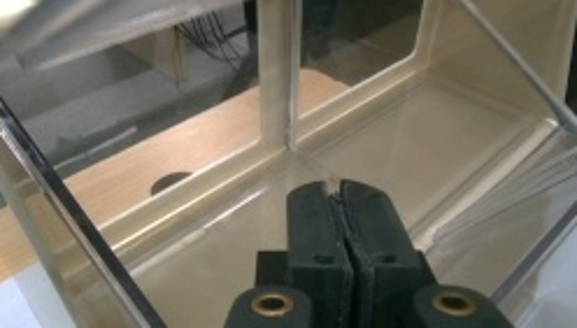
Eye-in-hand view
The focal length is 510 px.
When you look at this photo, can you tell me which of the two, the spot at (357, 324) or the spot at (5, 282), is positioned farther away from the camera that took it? the spot at (5, 282)
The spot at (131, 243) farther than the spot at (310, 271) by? about 12.3 cm
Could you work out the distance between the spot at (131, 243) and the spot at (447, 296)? about 15.4 cm
